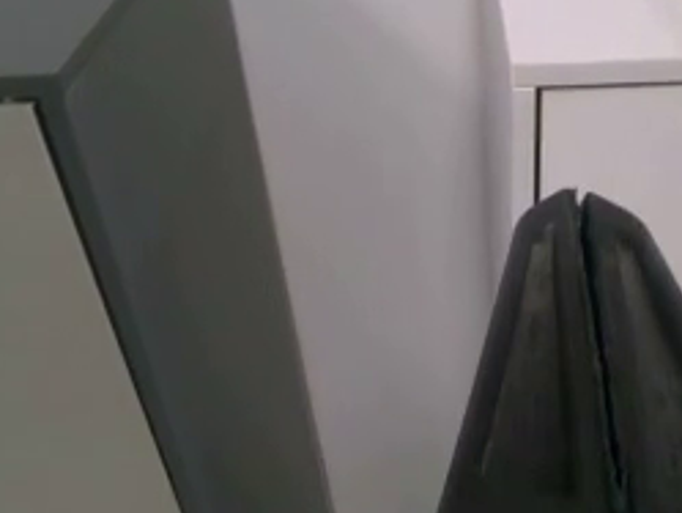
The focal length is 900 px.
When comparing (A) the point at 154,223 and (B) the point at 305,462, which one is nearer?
(A) the point at 154,223

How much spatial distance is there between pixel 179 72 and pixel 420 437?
42.1 centimetres

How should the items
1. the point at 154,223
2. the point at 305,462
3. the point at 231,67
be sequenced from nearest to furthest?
1. the point at 154,223
2. the point at 231,67
3. the point at 305,462

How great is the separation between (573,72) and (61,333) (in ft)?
0.703

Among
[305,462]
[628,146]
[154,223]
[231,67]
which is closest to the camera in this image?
[628,146]

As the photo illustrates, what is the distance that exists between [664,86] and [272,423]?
1.217 ft

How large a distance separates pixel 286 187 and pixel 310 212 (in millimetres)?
24

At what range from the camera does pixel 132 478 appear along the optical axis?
16.37 inches

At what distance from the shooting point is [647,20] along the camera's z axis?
30.5 centimetres

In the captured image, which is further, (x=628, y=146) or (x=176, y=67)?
(x=176, y=67)

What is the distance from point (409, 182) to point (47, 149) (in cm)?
30.6

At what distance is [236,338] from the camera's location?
0.502 m

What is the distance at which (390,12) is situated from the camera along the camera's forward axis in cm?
51.6

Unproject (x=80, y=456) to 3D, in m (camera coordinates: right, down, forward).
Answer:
(-0.108, 0.086, 0.406)

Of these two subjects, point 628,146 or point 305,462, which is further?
point 305,462

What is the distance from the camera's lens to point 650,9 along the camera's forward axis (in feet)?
1.021

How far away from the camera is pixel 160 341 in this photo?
0.384 meters

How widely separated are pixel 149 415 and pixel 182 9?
18.3cm

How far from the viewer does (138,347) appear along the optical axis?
0.365 m

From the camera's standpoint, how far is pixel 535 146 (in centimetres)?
29.4

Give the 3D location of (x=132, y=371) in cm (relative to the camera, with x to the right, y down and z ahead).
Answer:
(-8.0, 4.6, 37.7)

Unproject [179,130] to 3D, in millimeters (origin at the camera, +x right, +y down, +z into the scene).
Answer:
(-70, -56, 419)

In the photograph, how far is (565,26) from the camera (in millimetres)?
307
